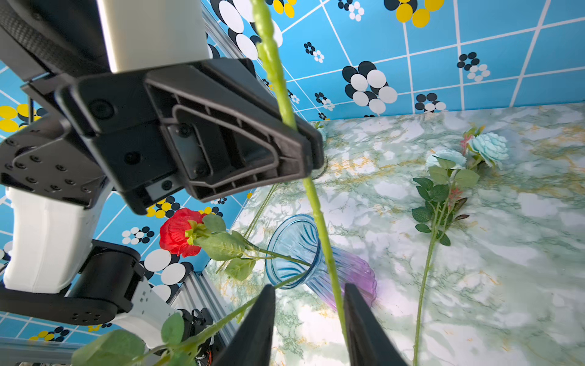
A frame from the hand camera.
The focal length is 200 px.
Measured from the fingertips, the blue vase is 0.22 meters away.
